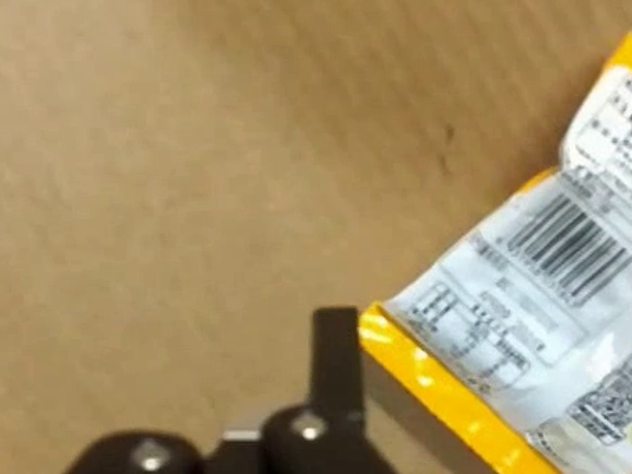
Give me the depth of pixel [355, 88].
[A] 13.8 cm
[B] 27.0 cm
B
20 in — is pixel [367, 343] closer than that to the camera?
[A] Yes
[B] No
A
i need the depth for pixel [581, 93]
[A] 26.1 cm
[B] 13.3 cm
A
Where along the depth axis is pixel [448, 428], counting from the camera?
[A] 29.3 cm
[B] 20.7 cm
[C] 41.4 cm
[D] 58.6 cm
A
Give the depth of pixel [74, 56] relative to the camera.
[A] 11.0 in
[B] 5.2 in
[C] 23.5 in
A
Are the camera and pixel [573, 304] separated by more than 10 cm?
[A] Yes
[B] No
A
